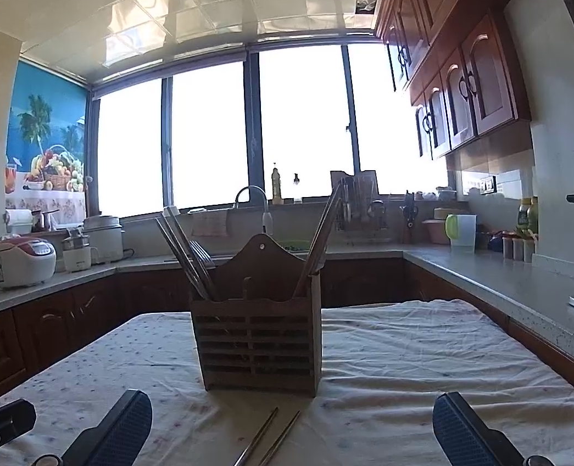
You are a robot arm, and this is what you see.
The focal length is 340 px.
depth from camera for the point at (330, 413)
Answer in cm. 30.8
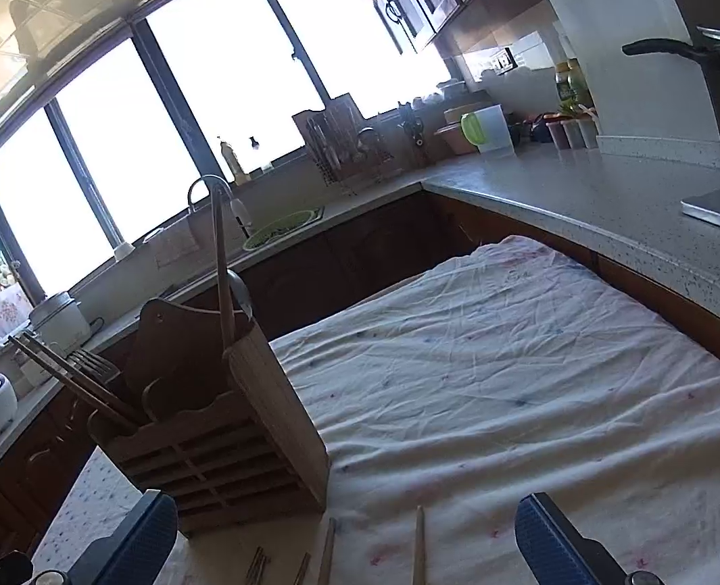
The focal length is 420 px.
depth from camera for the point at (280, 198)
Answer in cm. 180.1
